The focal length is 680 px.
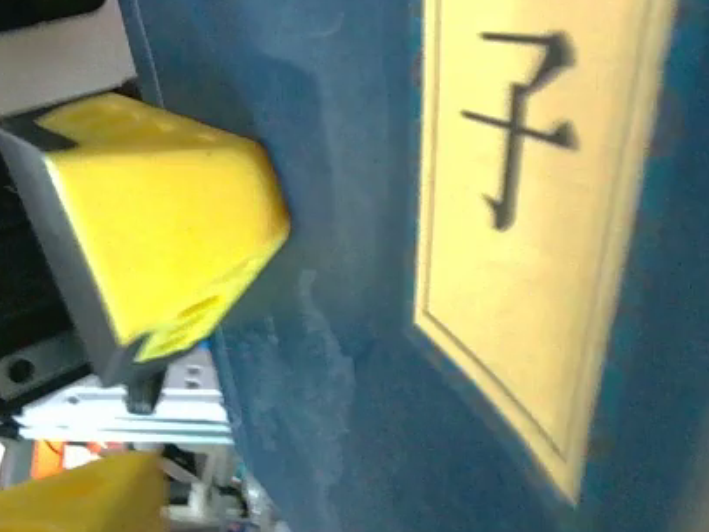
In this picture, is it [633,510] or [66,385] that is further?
[66,385]

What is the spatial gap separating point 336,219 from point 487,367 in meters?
0.030

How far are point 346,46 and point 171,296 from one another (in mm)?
52

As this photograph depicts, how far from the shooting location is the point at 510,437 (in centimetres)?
7.1

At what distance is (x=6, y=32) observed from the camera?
0.155 metres

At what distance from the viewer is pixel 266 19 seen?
0.087m

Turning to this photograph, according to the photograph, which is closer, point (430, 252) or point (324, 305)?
point (430, 252)

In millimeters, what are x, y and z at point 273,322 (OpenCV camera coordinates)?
(-14, 10, 119)

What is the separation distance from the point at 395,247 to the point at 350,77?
0.020 m

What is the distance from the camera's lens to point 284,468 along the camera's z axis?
137 millimetres

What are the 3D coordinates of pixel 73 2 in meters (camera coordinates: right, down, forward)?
(-0.069, -0.065, 0.162)

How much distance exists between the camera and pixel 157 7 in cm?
11.6

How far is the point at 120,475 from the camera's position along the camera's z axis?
0.269 feet

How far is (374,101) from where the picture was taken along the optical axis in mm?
73

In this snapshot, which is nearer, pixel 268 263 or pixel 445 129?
pixel 445 129

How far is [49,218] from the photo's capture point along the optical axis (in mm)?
116

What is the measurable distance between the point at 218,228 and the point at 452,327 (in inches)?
1.80
